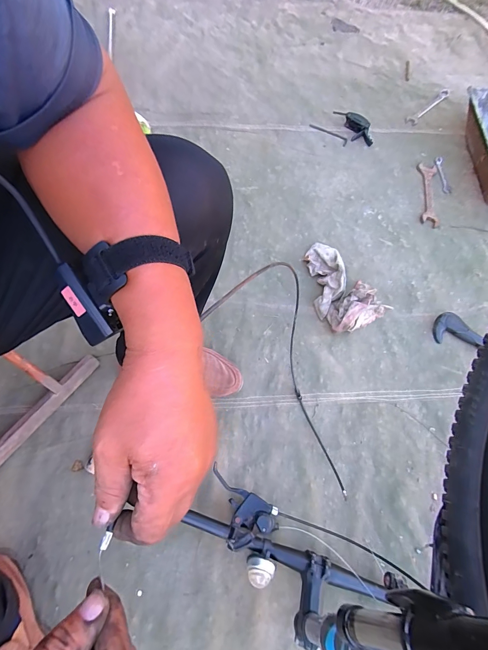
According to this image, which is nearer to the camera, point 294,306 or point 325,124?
point 294,306

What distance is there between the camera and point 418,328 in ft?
2.481

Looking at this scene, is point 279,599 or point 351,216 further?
point 351,216

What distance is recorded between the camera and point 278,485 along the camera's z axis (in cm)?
61.4

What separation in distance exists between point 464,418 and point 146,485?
0.285 m

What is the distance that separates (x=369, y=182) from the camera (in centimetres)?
93.4

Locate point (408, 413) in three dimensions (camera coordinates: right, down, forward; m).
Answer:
(0.349, 0.187, 0.676)

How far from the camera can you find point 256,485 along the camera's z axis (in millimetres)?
612

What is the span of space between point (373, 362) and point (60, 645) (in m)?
0.682

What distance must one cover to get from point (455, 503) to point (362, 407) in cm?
40.2

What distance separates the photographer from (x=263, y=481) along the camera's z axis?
0.617m

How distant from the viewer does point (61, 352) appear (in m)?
0.697

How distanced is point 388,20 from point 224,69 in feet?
2.164

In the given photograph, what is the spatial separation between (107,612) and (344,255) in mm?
803

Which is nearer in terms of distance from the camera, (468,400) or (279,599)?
(468,400)

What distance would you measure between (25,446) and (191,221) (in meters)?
0.582

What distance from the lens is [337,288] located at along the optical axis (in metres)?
0.758

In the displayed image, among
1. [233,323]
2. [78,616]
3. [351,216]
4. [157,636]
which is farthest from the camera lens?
[351,216]

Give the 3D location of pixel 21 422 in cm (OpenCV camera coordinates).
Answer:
(-43.1, 19.0, 61.7)

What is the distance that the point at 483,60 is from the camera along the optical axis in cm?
110.5

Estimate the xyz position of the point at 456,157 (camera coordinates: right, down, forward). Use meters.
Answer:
(0.631, -0.497, 0.947)

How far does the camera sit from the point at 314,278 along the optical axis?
79.4cm

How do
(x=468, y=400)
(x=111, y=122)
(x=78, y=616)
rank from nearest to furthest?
(x=78, y=616) → (x=111, y=122) → (x=468, y=400)
